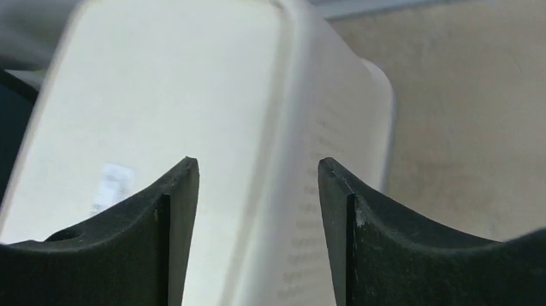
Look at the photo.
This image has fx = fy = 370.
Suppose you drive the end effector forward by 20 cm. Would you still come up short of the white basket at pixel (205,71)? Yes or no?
No.
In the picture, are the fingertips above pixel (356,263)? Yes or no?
Yes.
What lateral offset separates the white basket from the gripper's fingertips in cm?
That's 3.3 cm left.
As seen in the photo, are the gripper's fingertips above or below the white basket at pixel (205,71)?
The gripper's fingertips appear below the white basket at pixel (205,71) in the photo.
